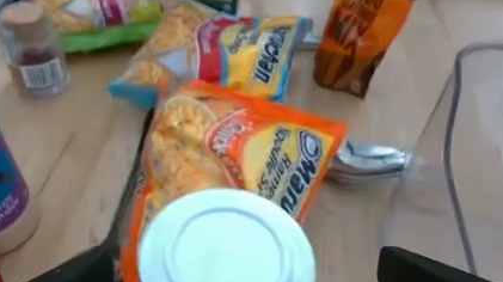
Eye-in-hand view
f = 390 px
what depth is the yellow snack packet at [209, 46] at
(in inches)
I'd say 10.3 in.
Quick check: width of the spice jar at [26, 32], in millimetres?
About 38 mm, judging by the image.
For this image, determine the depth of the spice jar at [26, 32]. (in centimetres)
25.8 cm from the camera.
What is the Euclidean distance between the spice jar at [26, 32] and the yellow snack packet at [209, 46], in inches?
About 4.9 in.
